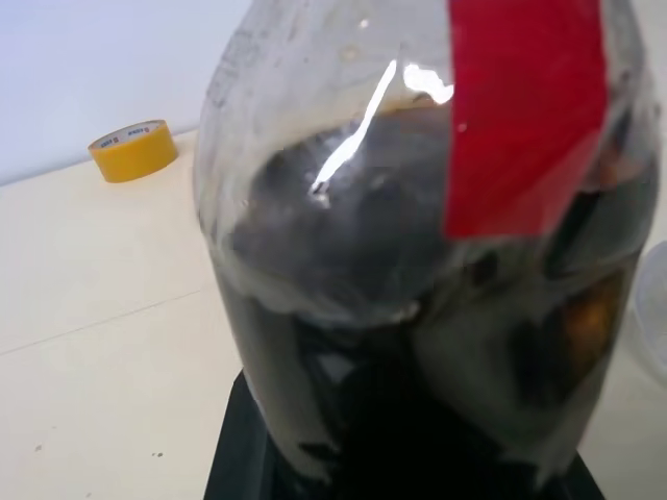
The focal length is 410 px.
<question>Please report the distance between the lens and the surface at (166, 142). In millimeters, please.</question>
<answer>494</answer>
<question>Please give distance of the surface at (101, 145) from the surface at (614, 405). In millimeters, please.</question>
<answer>533</answer>
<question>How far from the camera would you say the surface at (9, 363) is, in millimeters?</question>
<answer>248</answer>
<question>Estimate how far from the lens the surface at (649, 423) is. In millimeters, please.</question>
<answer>142</answer>
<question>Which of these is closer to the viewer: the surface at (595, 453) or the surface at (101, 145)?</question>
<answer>surface at (595, 453)</answer>
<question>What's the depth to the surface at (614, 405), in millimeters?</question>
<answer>149</answer>
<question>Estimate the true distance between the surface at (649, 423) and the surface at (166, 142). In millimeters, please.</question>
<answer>509</answer>
